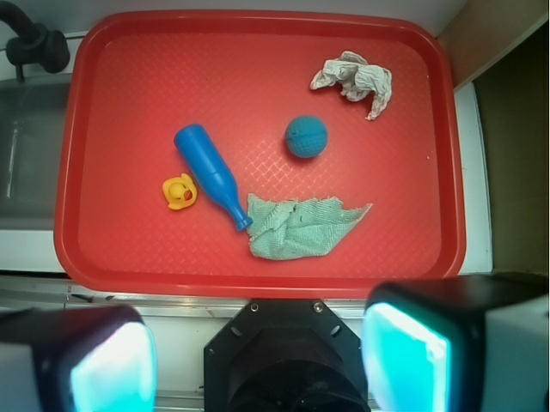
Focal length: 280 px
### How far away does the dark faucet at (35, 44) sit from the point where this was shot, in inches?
It's 10.6 in away.

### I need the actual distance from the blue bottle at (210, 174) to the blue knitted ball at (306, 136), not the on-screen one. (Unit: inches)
About 3.8 in.

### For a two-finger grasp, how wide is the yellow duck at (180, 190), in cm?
About 3.2 cm.

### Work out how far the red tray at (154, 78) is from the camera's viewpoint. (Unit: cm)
Close to 30.2 cm.

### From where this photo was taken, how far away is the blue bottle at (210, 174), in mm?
I'd estimate 269 mm.

